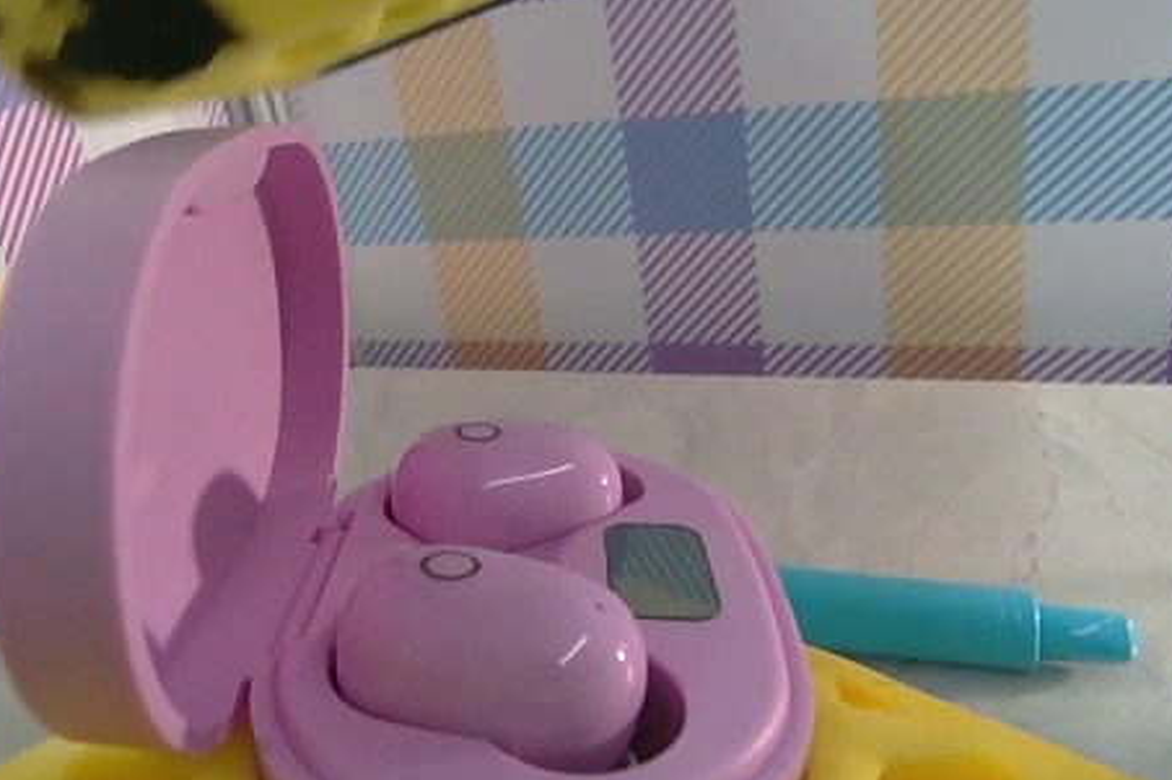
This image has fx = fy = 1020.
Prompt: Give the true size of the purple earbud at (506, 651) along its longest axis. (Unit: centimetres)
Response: 2.1 cm or so.

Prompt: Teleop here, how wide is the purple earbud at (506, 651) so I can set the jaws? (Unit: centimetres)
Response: Roughly 1.2 cm.

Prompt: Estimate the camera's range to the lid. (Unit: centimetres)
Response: Maybe 7.6 cm.

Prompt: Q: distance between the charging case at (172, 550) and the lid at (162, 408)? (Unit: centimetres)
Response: About 1.1 cm apart.

